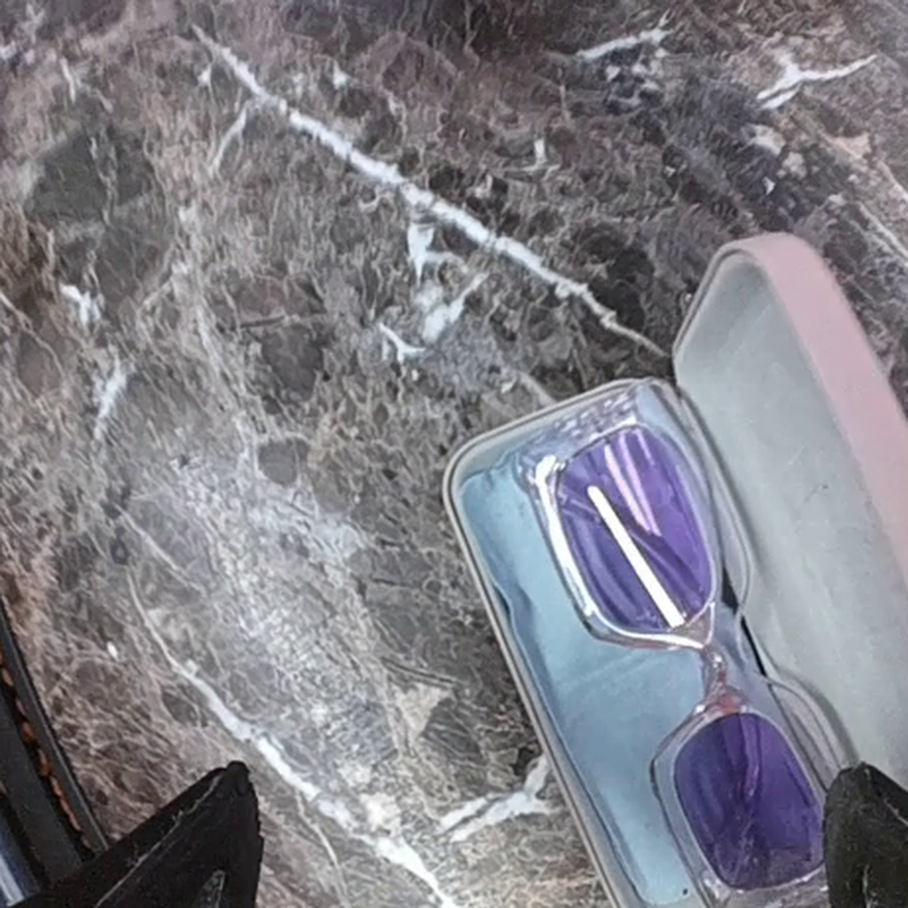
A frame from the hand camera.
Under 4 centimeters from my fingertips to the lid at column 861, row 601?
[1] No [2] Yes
1

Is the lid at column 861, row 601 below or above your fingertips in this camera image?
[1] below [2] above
2

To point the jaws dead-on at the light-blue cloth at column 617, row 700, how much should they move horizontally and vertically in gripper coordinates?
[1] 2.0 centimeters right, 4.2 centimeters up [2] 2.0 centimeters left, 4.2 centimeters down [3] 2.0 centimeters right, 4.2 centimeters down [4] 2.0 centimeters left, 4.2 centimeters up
3

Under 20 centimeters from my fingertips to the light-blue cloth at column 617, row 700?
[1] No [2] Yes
2

